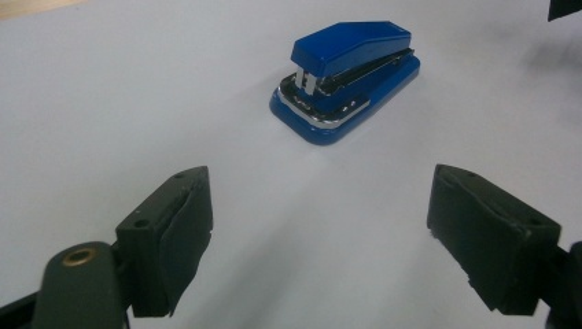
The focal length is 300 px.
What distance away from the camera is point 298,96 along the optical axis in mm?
198

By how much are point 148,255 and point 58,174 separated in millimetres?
142

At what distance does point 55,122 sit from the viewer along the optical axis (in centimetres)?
18.7

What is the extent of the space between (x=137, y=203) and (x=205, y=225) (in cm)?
8.9

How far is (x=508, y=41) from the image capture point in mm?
308

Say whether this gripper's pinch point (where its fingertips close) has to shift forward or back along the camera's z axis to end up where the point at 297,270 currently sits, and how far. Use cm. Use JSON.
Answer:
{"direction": "forward", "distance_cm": 3.3}

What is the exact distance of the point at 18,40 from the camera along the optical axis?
0.760 feet

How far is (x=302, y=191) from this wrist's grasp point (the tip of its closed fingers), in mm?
61

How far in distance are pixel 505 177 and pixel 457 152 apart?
0.108 ft

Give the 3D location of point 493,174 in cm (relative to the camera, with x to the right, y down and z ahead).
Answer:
(13.4, 0.7, 19.6)

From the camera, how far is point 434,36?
0.985 feet

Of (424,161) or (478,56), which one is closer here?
(424,161)

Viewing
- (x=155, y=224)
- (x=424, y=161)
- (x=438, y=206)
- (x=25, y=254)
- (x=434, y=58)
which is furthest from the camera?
(x=434, y=58)

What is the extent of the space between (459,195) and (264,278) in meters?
0.097

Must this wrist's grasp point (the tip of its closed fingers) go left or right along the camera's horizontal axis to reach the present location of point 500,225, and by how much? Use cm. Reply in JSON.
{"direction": "right", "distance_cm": 3.8}

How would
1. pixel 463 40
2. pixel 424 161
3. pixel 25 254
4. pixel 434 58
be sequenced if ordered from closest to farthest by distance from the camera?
1. pixel 25 254
2. pixel 424 161
3. pixel 434 58
4. pixel 463 40

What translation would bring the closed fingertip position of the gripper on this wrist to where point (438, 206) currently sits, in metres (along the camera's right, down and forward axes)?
(0.035, 0.005, -0.025)

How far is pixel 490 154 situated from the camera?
0.207m

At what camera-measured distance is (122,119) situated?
0.194m

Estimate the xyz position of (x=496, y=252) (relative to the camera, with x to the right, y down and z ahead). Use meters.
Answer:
(0.048, 0.021, 0.069)

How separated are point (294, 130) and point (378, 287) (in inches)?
4.21

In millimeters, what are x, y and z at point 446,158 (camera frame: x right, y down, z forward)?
(105, -4, 201)

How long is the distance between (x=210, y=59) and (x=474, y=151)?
21.1 cm

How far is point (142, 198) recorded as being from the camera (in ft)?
0.528

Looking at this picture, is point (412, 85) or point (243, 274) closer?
point (243, 274)

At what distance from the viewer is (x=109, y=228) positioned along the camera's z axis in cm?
15.0

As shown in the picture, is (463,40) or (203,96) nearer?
(203,96)
